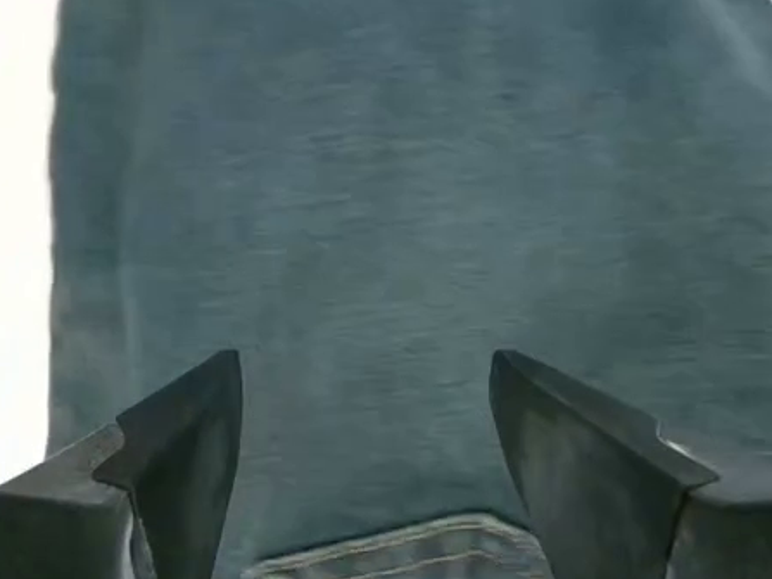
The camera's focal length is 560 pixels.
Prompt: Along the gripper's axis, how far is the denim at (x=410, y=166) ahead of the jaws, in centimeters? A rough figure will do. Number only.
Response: 9

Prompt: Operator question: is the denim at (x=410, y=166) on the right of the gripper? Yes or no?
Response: Yes

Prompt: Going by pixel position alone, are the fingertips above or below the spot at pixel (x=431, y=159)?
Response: Below

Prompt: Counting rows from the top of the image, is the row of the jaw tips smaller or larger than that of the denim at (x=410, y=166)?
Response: Larger

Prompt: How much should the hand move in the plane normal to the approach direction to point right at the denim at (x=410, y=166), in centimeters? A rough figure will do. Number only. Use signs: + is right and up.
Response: (2, 3)

